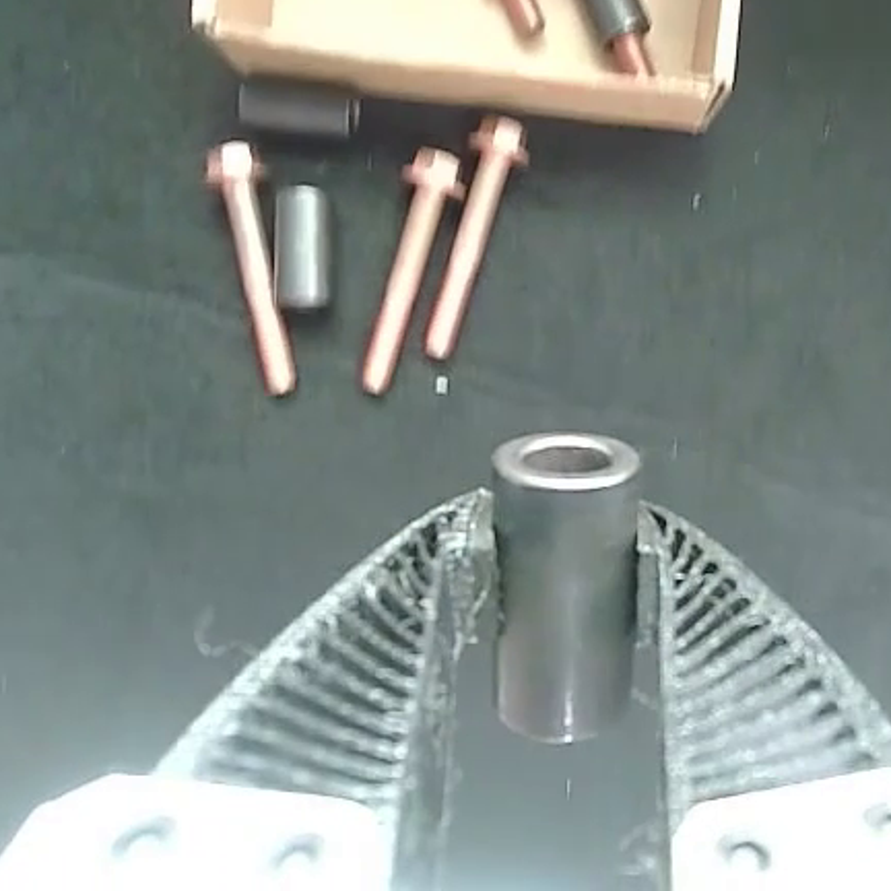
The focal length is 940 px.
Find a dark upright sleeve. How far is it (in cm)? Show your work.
Pixel: (564, 595)
Opposite edges: (566, 434), (566, 743)
Apparent span = 743 - 434 = 309 px
Physical span ≈ 4.2 cm
Distance from the camera = focal length × physical span / apparent span = 940 × 4.2 / 309 = 12.8 cm
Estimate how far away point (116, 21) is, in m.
0.327
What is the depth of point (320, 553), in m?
0.310
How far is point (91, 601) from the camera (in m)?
0.307
